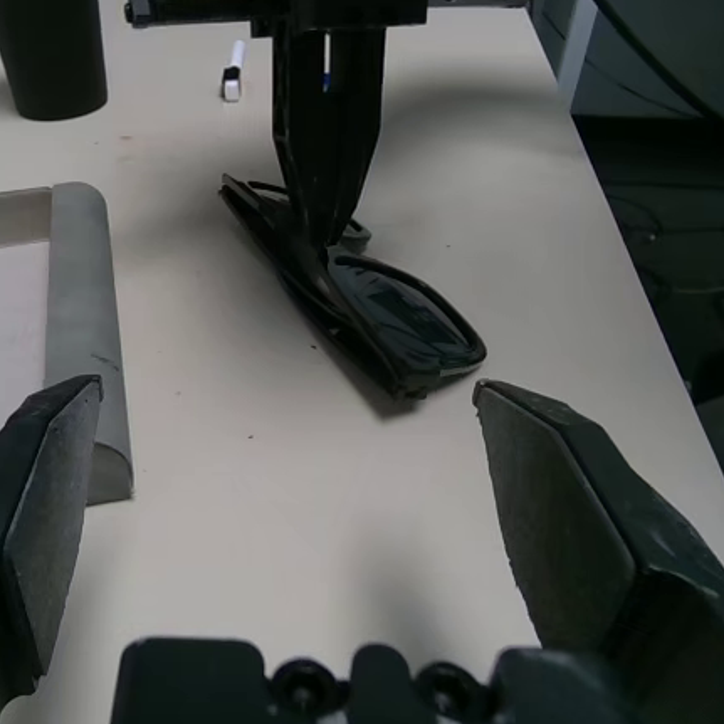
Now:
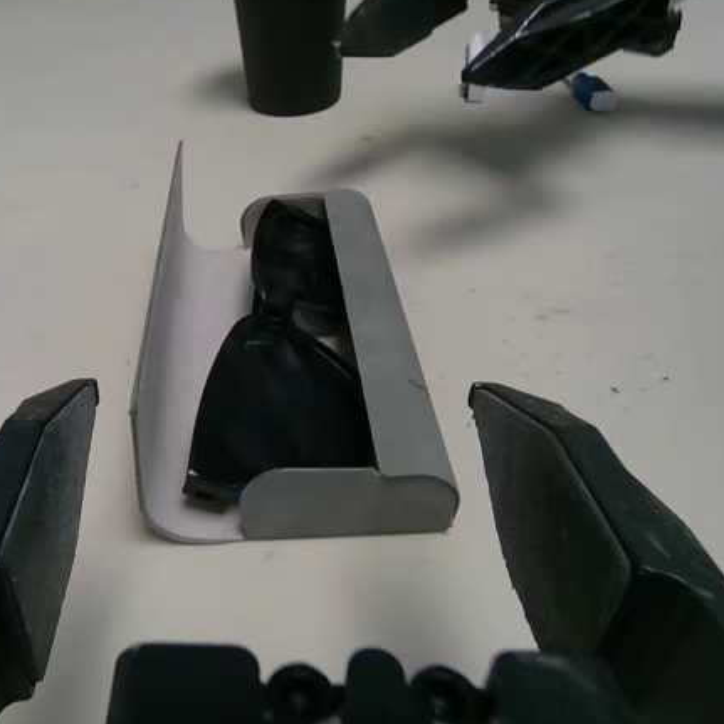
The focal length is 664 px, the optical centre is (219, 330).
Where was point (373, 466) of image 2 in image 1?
hidden
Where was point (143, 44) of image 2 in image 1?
out of view
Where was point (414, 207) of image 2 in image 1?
[158, 200]
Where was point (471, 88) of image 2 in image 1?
[227, 87]
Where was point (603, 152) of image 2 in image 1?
hidden
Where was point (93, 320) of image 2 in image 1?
out of view
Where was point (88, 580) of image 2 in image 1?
out of view
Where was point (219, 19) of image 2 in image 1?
hidden
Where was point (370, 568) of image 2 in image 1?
hidden
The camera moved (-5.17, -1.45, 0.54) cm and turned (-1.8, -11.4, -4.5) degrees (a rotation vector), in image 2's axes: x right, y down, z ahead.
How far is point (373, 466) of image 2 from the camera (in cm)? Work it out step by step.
Same point in image 1: hidden, so can't triangulate
Estimated depth ≈ 17.6 cm
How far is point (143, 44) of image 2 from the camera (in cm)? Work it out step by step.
Same point in image 1: out of view, so can't triangulate
Estimated depth ≈ 57.4 cm
